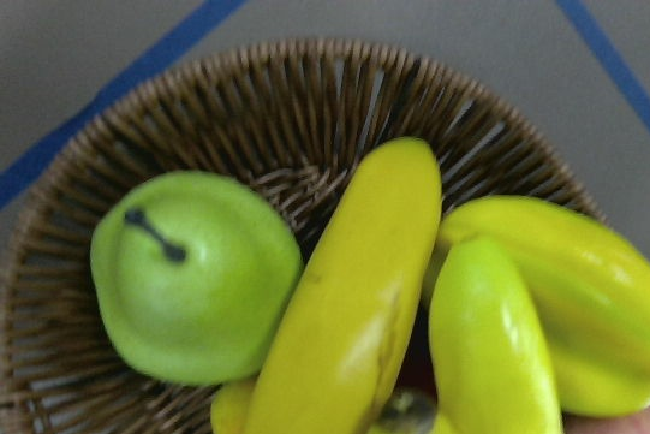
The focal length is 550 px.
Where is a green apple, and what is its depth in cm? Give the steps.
Pixel: (209, 327)
Edge pixels: (146, 373), (228, 178)
Apparent span = √((228 − 146)² + (373 − 178)²) = 212 px
Real span ≈ 6.8 cm
Distance = focal length × real span ÷ apparent span = 550 × 6.8 ÷ 212 = 17.6 cm
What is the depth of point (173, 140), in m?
0.199
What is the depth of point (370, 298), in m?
0.145
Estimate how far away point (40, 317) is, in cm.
19.0
